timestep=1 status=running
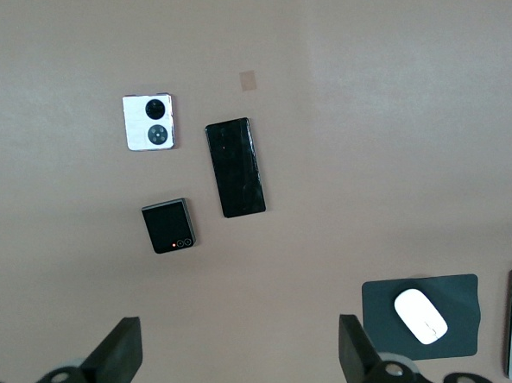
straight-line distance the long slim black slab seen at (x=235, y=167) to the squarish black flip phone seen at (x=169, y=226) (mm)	148
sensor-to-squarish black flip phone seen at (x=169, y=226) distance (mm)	560
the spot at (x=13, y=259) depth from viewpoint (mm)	589
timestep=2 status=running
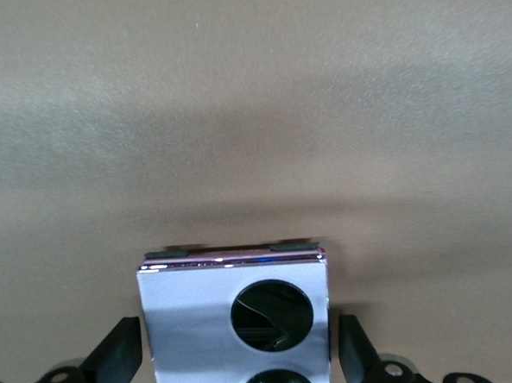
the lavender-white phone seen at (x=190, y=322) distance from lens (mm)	134
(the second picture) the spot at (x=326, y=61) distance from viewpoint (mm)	122
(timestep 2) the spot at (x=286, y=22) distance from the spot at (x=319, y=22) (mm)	12
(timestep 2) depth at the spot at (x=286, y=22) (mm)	120
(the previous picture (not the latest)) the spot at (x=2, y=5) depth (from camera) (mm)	526
